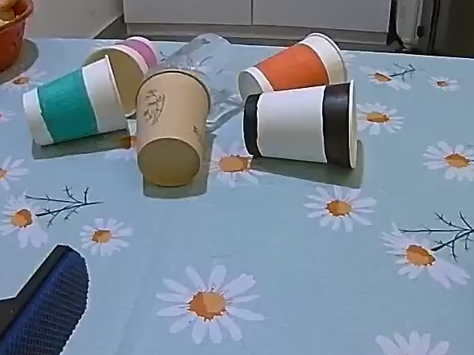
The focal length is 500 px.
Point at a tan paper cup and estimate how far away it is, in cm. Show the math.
Location: (174, 102)
Edge pixels: (136, 127), (205, 129)
Size in pixels = sqrt((205 - 136)^2 + (129 - 127)^2) = 69 px
Real size: about 5.6 cm
Distance from the camera = focal length * real size / size in pixels = 500 * 5.6 / 69 = 40.6 cm
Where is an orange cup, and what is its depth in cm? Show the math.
Location: (312, 62)
Edge pixels: (240, 72), (341, 55)
Size in pixels = sqrt((341 - 240)^2 + (72 - 55)^2) = 102 px
Real size: about 10.1 cm
Distance from the camera = focal length * real size / size in pixels = 500 * 10.1 / 102 = 49.5 cm
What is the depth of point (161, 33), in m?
1.858
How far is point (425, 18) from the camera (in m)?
1.451
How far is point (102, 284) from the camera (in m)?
0.303
